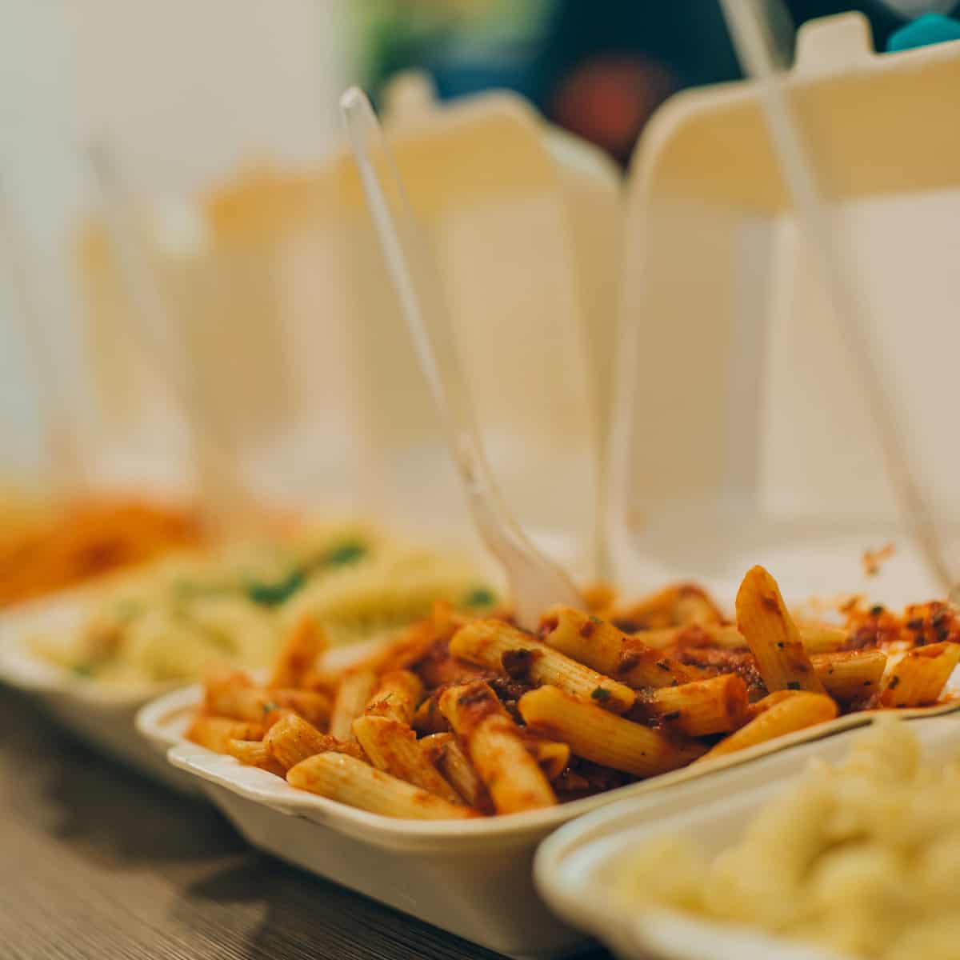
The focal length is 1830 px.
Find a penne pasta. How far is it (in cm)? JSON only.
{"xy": [371, 788], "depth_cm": 38.1}
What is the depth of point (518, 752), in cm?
37.6
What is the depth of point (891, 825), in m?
0.340
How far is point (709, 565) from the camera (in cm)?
51.1
